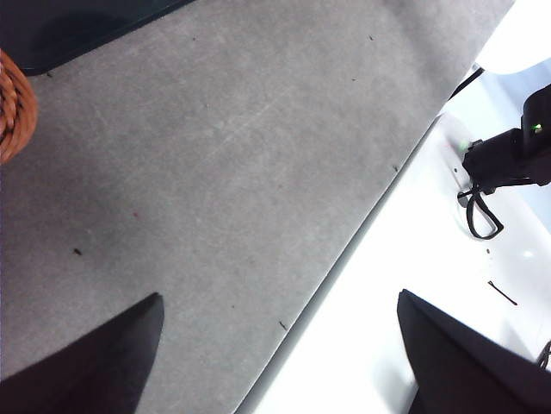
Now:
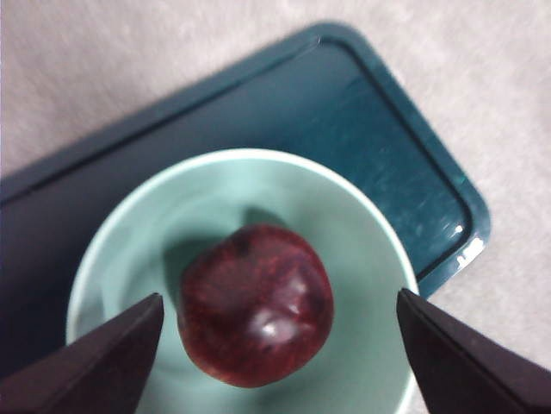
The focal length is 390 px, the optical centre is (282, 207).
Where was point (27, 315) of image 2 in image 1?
out of view
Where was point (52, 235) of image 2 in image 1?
out of view
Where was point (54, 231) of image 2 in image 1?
out of view
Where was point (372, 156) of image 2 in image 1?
out of view
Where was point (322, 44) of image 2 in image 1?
out of view
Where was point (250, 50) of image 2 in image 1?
out of view
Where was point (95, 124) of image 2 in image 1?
out of view
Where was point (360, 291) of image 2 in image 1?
out of view
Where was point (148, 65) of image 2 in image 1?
out of view
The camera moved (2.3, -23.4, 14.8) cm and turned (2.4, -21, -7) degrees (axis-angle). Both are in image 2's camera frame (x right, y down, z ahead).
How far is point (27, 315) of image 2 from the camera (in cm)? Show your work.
Match in image 1: out of view, so can't triangulate
Depth by eye ≈ 16.9 cm
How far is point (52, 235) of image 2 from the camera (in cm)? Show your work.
Match in image 1: out of view, so can't triangulate
Depth by eye ≈ 17.9 cm
